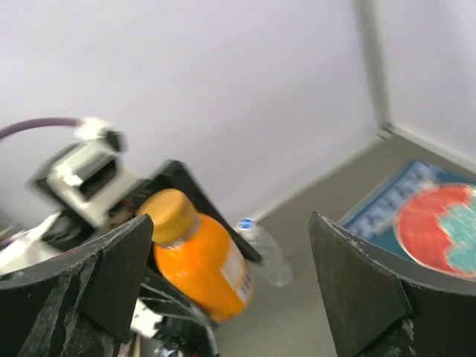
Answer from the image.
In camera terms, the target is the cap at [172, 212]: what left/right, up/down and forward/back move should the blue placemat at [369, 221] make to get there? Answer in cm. 35.7 left / 7.4 up / 48.3 back
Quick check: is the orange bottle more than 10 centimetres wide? no
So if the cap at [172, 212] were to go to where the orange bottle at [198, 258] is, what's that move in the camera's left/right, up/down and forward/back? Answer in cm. 1.7 right / 3.6 down / 1.2 forward
